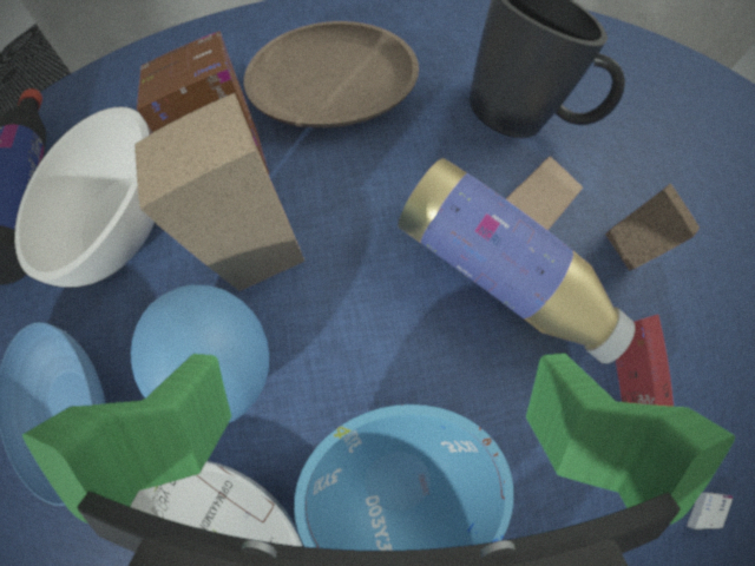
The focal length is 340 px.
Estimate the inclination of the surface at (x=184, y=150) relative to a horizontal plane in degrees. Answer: 0
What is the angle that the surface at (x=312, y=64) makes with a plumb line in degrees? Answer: 90
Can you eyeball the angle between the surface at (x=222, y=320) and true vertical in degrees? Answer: 41
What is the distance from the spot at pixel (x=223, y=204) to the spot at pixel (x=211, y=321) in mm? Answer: 45
